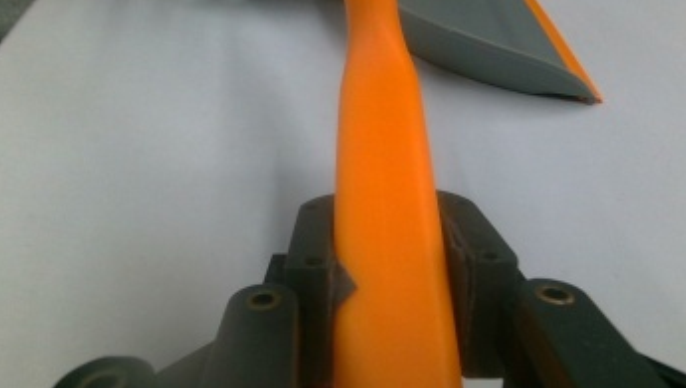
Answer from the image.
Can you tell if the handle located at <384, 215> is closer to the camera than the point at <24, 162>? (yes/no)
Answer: Yes
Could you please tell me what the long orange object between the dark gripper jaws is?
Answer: It looks like the handle of a tool.
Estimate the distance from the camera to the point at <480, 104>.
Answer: 8.9in
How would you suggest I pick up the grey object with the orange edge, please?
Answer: Please lift it gently and keep it level in case there is anything on it.
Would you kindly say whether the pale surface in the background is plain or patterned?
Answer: Plain, with no pattern
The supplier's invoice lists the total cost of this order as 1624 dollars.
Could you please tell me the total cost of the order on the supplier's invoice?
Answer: The total cost of the order is 1624 dollars.
